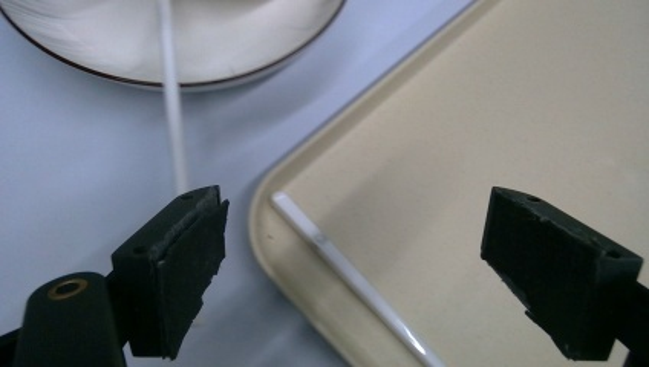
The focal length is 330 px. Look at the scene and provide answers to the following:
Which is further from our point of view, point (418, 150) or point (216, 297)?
point (418, 150)

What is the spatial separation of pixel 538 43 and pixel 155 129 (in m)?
0.249

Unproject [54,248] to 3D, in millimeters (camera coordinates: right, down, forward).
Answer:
(-123, 29, 150)

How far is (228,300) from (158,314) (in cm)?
9.0

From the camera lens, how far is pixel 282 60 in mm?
157

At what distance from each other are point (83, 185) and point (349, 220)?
0.131 m

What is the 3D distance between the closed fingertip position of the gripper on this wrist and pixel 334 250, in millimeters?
53

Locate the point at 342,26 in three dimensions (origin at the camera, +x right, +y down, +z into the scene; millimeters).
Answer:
(11, -101, 213)

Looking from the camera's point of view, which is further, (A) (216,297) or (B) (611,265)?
(A) (216,297)

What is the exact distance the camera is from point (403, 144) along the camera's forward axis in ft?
0.608

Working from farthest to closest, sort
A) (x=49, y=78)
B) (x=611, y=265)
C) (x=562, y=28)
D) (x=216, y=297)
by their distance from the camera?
(x=562, y=28) → (x=49, y=78) → (x=216, y=297) → (x=611, y=265)

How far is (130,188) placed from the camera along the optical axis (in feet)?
0.533

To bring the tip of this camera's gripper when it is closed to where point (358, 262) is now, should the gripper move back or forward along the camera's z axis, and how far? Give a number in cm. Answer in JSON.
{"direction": "forward", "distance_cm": 4.7}

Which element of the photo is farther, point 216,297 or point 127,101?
point 127,101

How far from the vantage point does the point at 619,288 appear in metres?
0.064

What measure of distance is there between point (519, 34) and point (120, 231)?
0.271 metres

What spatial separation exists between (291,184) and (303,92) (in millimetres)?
59

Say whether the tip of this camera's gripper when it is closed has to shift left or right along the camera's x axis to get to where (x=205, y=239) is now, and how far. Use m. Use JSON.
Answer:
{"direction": "left", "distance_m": 0.039}

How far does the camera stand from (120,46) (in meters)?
0.173

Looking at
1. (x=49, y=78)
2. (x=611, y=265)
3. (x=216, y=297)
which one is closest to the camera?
(x=611, y=265)

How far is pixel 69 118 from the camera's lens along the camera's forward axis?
168mm

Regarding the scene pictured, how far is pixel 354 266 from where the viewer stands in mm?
159

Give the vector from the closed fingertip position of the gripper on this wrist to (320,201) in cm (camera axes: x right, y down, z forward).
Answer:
(-1.2, 0.1, 5.5)

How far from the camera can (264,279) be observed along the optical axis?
0.504ft

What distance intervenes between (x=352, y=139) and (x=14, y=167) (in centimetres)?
16.7

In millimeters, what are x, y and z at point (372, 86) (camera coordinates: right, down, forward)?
(28, -58, 197)

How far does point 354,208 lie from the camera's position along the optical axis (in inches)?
6.66
